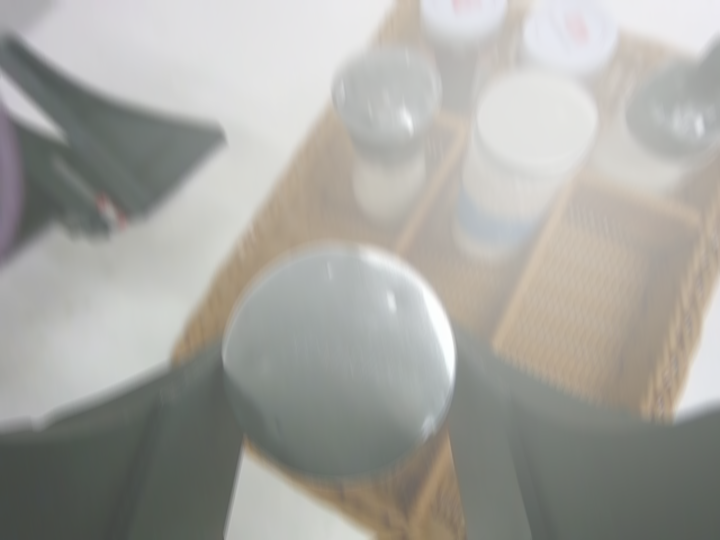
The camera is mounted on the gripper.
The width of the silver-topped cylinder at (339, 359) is 5 centimeters.
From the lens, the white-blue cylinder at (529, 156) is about 21 centimeters away.
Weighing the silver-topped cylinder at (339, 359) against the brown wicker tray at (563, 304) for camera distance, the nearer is the silver-topped cylinder.
